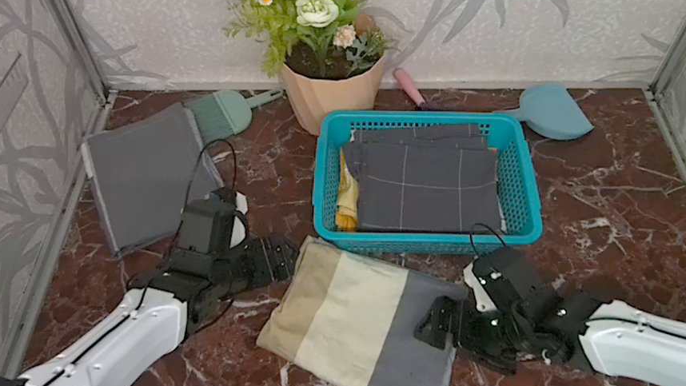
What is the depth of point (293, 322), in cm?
88.2
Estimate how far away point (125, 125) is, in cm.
117.8
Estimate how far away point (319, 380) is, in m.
0.851
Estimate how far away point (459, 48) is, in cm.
121.2
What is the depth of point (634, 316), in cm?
59.3
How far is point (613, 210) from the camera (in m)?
1.048
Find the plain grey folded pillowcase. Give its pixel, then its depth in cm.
(158, 157), 110.3 cm
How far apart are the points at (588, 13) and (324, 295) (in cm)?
74.2
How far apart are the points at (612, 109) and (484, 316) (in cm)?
62.0
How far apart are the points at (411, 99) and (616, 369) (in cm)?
70.3
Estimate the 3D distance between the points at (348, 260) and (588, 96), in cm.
64.1
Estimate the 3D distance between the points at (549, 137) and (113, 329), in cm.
87.0
